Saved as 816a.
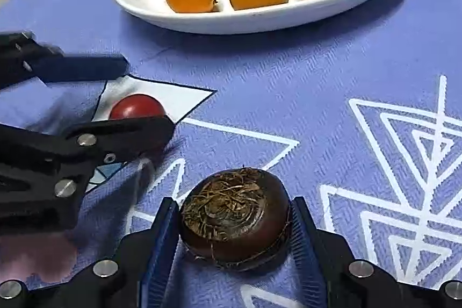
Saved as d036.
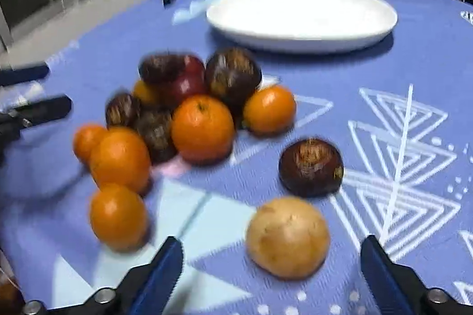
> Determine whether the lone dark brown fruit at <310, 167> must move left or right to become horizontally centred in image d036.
Left.
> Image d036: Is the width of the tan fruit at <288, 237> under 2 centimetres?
No.
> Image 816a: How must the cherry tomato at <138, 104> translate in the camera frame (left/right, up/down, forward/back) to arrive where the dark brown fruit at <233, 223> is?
Right 5.0 centimetres, then down 4.2 centimetres, then back 6.2 centimetres.
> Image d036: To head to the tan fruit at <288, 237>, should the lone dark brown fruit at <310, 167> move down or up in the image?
Down.
